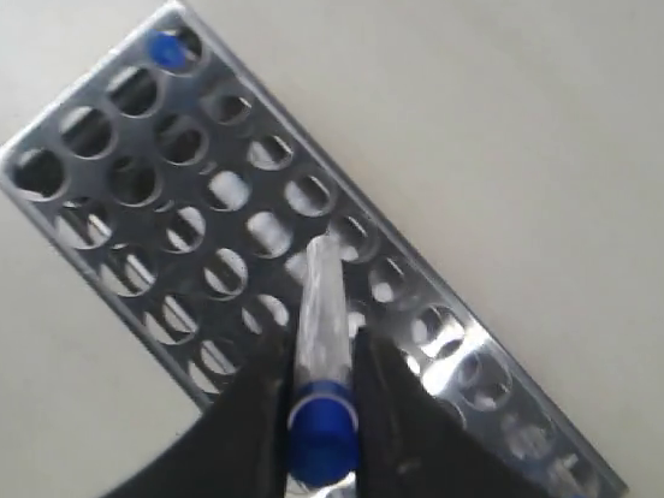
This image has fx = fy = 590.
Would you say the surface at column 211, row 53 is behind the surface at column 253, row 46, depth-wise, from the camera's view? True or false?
False
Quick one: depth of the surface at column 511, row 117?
Around 34 centimeters
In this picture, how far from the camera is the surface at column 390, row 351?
Around 11 centimeters
